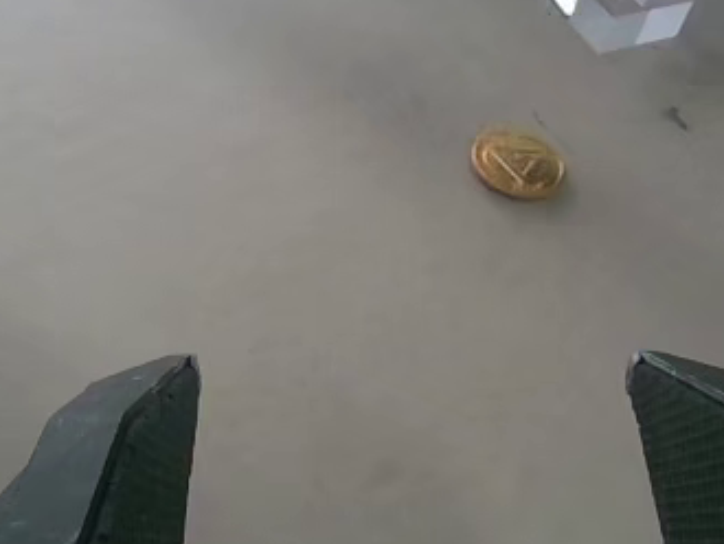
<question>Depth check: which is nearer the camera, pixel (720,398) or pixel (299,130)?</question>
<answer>pixel (720,398)</answer>
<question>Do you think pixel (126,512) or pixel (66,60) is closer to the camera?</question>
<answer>pixel (126,512)</answer>
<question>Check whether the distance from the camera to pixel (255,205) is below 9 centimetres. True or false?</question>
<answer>False</answer>
